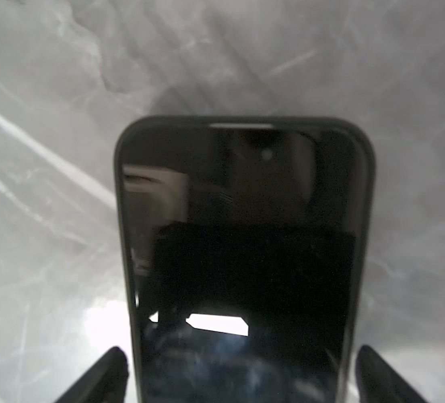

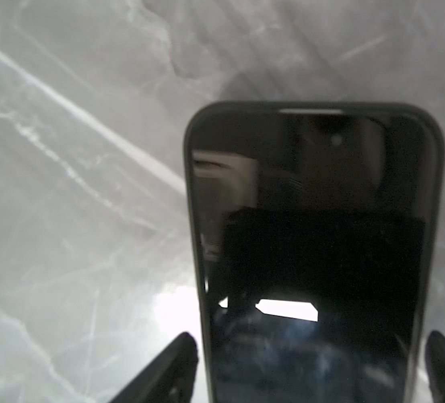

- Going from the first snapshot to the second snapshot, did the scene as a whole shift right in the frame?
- yes
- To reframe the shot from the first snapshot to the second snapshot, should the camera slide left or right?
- left
